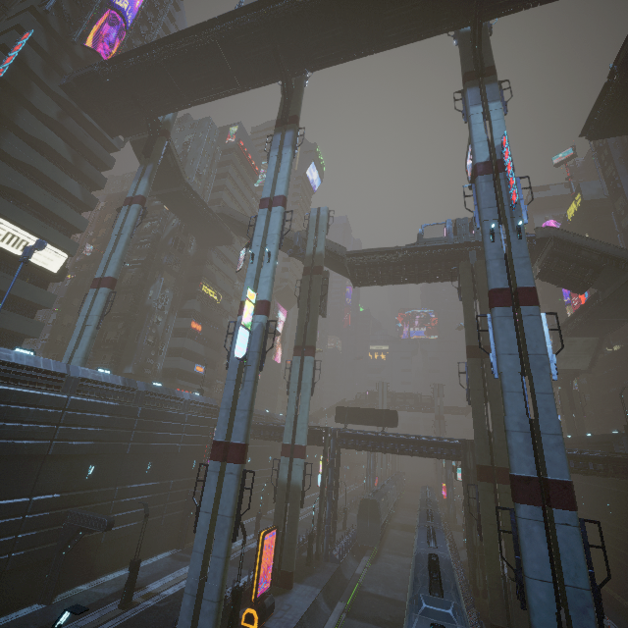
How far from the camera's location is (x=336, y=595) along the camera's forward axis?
25688 mm

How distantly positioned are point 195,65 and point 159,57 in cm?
318

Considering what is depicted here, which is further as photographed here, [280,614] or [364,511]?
[364,511]

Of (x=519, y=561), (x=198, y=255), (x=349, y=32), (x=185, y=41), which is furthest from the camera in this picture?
(x=198, y=255)

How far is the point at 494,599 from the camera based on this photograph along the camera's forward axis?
1992 cm

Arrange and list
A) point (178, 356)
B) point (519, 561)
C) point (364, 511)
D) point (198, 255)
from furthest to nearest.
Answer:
point (198, 255), point (178, 356), point (364, 511), point (519, 561)

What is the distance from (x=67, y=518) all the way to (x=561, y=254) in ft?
144

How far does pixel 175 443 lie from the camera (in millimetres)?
30078

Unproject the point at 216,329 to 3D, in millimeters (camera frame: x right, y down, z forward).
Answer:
(-16421, 2558, 52812)

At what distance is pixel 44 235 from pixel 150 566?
31288 millimetres

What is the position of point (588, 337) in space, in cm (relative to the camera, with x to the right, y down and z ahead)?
(3606, 303, 4128)

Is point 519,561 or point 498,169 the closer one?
point 519,561

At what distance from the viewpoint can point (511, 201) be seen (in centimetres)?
1797

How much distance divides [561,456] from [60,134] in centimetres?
4917

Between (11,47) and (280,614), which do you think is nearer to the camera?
(280,614)

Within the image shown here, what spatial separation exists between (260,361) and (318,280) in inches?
609

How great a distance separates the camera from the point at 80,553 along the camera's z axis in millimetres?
21734

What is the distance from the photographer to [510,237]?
17.7 meters

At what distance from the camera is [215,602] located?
50.2ft

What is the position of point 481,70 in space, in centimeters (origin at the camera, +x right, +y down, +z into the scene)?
(1191, -1736, 2236)

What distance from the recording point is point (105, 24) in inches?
1460

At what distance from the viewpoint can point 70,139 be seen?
33.8 meters

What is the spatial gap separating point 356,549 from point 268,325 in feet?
103
